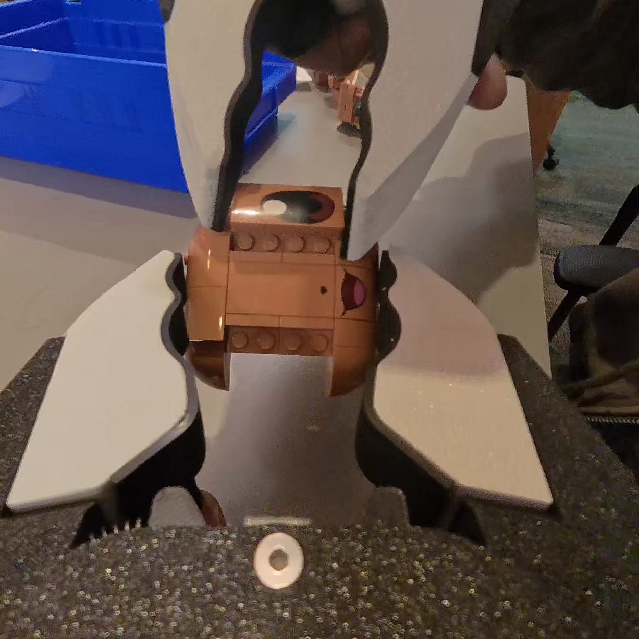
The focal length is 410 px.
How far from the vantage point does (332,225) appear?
0.381 ft

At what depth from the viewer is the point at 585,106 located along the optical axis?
2638 millimetres

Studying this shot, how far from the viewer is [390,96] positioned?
0.099 m

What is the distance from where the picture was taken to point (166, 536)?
0.054 meters

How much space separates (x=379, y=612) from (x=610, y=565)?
3.2 cm

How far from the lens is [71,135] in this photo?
1.001ft

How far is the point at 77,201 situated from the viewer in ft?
1.014

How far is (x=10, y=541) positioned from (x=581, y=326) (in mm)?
299

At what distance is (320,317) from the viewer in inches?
4.79

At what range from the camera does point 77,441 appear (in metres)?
0.067

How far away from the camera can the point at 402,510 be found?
6.2 cm

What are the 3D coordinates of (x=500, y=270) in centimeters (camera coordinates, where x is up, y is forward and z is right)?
(3.5, 27.8, 11.7)

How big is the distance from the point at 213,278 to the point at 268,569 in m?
0.083

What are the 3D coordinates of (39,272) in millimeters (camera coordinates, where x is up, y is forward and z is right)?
(33, 252, -184)

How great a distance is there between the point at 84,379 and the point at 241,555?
0.046m

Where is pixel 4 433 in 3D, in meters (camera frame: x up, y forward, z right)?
(-0.019, 0.067, -0.053)
